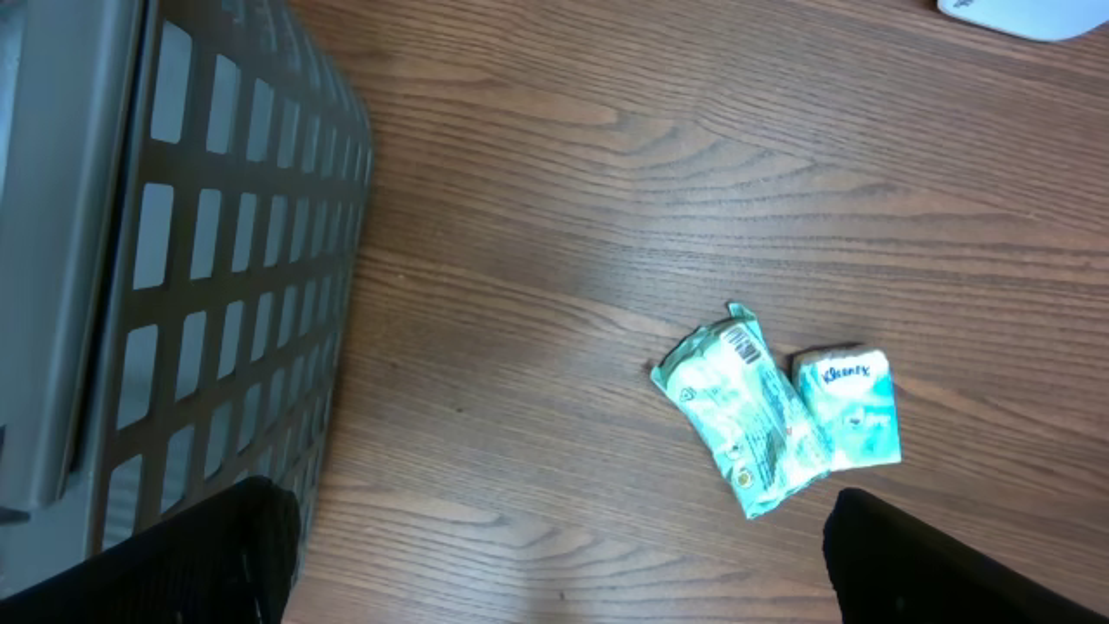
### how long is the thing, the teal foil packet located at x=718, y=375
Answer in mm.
117 mm

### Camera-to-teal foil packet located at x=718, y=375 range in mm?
357 mm

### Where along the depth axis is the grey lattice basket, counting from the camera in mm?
171 mm

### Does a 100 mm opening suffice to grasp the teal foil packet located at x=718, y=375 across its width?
yes

